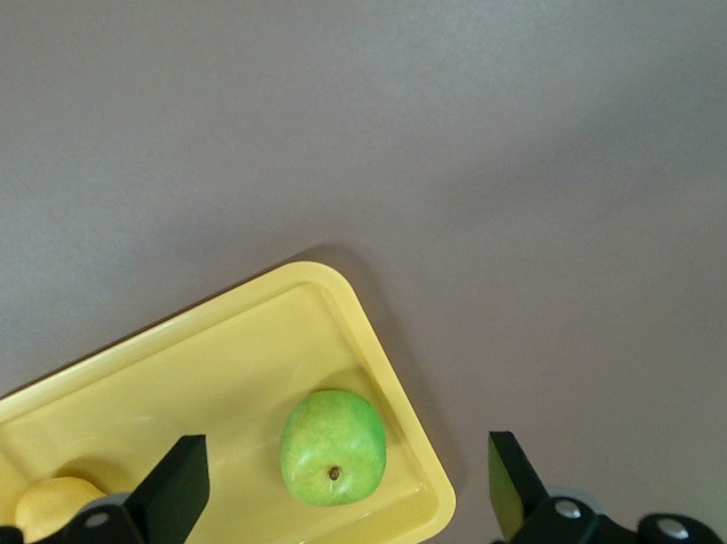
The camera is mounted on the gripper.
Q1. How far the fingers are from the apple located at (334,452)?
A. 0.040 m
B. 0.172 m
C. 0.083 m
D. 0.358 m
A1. B

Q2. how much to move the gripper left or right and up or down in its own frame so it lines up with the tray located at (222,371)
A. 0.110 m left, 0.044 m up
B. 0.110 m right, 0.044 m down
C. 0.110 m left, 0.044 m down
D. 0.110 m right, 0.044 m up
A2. C

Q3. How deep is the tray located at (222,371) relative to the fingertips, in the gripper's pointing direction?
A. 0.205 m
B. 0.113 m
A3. A

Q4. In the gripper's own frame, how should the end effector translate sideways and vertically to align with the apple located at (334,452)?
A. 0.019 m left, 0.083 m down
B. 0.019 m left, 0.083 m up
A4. A

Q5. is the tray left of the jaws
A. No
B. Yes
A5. B

